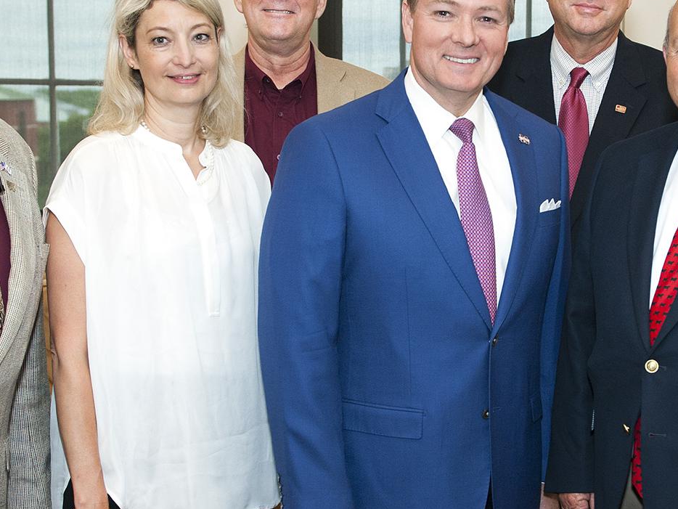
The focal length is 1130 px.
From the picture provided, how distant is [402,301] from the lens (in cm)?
219

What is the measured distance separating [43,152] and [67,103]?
0.95ft

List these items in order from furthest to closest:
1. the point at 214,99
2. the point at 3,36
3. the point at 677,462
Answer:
1. the point at 3,36
2. the point at 214,99
3. the point at 677,462

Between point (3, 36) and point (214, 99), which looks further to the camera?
point (3, 36)

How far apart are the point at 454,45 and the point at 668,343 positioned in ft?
2.40

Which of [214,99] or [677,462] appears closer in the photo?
[677,462]

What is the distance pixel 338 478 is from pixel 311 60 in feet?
5.07

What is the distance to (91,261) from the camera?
2351mm

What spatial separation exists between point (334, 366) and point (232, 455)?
0.39 metres

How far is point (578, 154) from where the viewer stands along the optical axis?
119 inches

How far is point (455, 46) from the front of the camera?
2273mm

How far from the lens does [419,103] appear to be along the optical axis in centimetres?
234

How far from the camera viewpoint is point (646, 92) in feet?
9.94

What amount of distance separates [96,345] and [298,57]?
127 cm

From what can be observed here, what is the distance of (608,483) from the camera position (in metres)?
2.30

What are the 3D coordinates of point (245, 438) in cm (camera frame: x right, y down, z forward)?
(-20, 40, 245)

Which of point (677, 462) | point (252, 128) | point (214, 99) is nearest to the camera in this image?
point (677, 462)

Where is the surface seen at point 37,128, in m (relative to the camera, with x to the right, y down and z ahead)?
(-1.57, -0.65, 6.13)

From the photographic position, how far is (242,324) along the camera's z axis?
245cm

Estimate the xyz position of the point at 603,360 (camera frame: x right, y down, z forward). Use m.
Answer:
(0.55, 0.22, 2.30)

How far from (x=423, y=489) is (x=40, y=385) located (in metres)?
0.91

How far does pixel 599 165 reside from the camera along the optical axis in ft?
8.33
